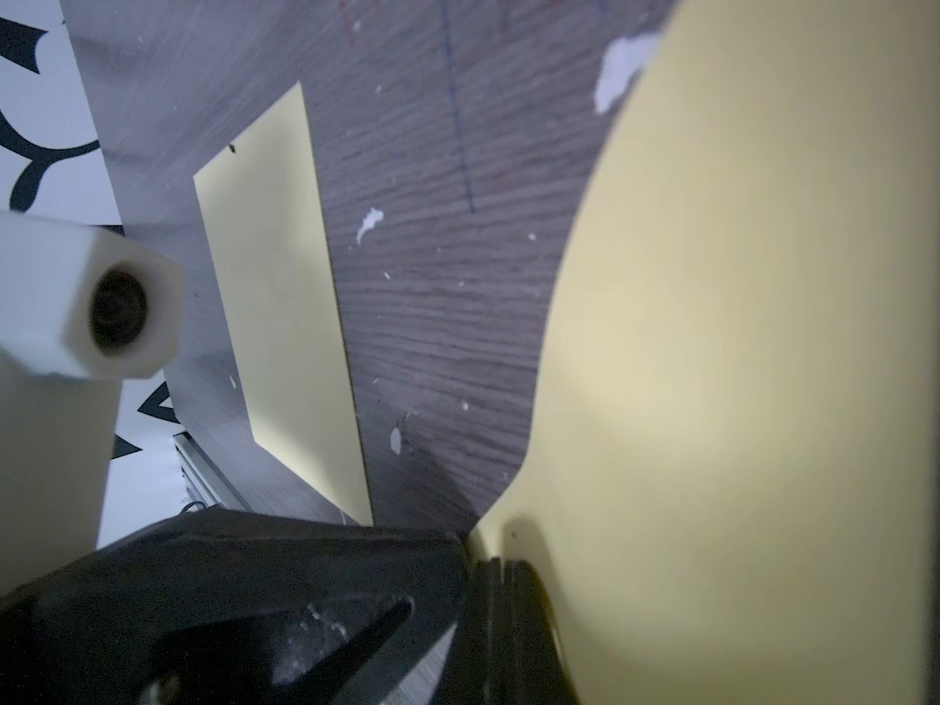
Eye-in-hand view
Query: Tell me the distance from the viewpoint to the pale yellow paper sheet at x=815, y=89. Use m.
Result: About 0.043m.
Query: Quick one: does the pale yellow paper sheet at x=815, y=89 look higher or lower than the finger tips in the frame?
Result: Higher.
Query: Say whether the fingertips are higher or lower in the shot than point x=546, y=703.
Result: Higher.
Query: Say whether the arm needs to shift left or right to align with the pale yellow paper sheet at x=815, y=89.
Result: Right.
